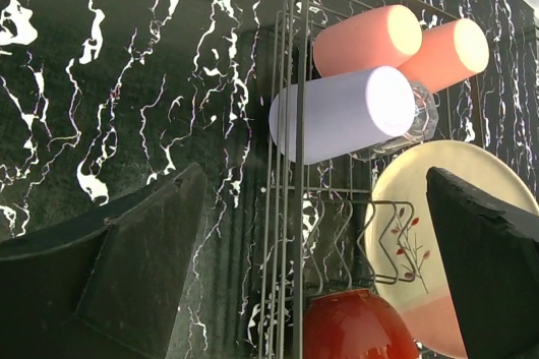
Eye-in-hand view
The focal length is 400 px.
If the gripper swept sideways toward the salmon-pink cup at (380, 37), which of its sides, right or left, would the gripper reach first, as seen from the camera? Left
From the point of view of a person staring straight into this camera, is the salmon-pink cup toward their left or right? Left
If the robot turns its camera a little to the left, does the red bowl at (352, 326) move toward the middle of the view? No
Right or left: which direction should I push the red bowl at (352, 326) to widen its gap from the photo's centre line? Right
